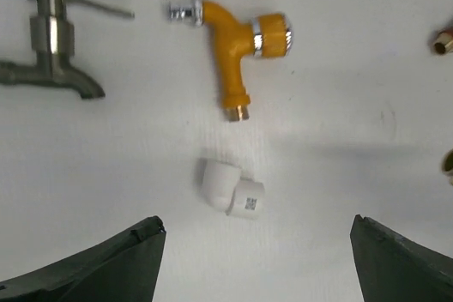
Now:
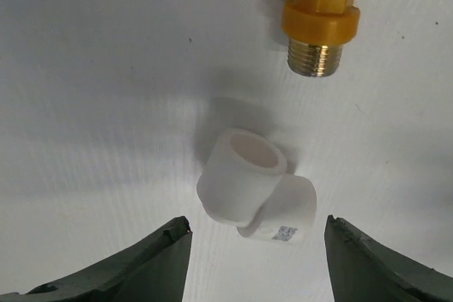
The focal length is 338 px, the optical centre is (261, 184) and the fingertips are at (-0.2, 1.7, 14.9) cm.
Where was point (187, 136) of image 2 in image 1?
[187, 179]
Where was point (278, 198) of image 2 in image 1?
[242, 183]
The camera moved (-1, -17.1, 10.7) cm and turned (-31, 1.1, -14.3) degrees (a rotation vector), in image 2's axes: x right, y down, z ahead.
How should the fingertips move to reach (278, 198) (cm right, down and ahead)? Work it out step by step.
Match in image 1: (242, 183)
Lens distortion: small
Corrected for the turn = (242, 183) rotated by (31, -1.1, 14.3) degrees = (258, -25)
Disparity in y = -25 − 198 = -223 px
Pixels from centre = -25 − 184 = -209 px
Depth = (focal length × move down − pixels from centre × move ahead) / disparity = (338 × (-17.1) − (-209) × 10.7) / (-223) = (-5779.8 − (-2236.3)) / (-223) = -3543.5 / (-223) = 15.9 cm
Right of the camera = (x − centre x) × depth / focal length = (278 − 261) × 15.9 / 338 = 0.8 cm
Down from the camera = (y − centre y) × depth / focal length = (198 − 184) × 15.9 / 338 = 0.7 cm
From the fingertips = (right, down, depth) − fingertips = (0.8, 0.7, 15.9) − (-0.2, 1.7, 14.9) = (1.0, -1.0, 1.0) cm
Between the fingers? maybe
